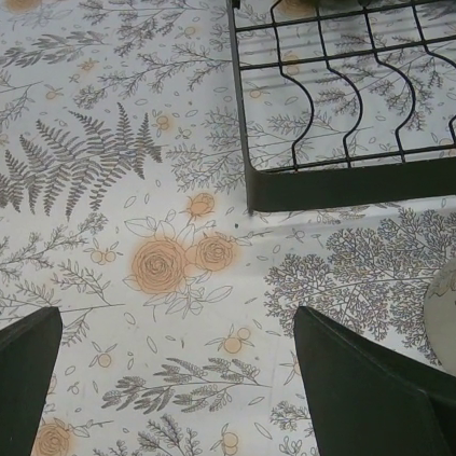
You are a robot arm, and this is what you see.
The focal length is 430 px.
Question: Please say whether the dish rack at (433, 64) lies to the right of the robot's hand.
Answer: yes

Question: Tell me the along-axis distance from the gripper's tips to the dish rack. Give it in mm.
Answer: ~250 millimetres

